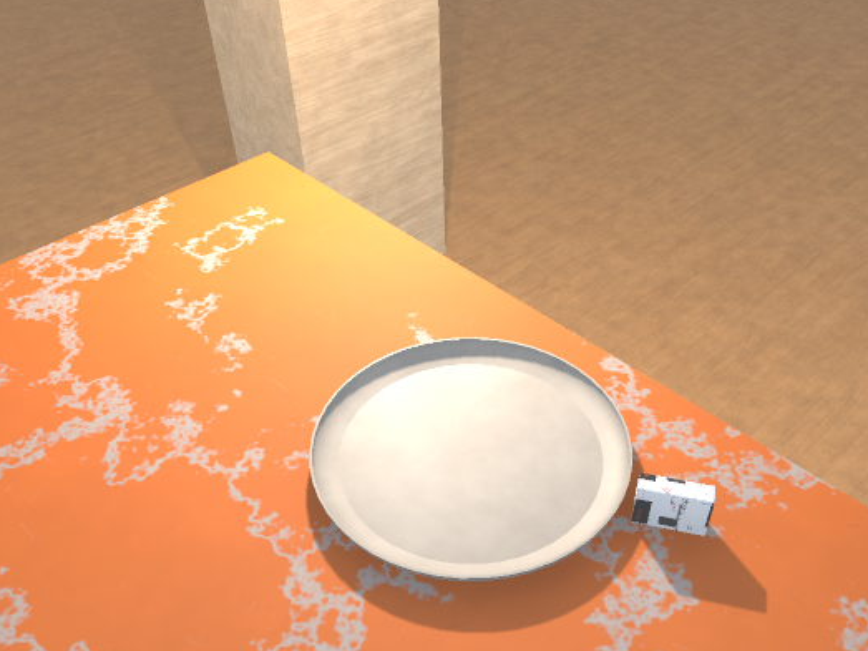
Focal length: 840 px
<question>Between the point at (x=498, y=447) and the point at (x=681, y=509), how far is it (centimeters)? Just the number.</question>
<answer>15.5</answer>
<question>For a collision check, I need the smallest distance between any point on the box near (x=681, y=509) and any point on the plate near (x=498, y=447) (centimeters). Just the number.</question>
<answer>0.7</answer>
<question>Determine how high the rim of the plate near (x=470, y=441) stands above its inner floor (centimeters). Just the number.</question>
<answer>1.4</answer>
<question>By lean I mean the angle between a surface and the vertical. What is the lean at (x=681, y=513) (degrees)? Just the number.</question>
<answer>0</answer>
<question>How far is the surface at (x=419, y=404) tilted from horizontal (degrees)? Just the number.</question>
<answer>0</answer>
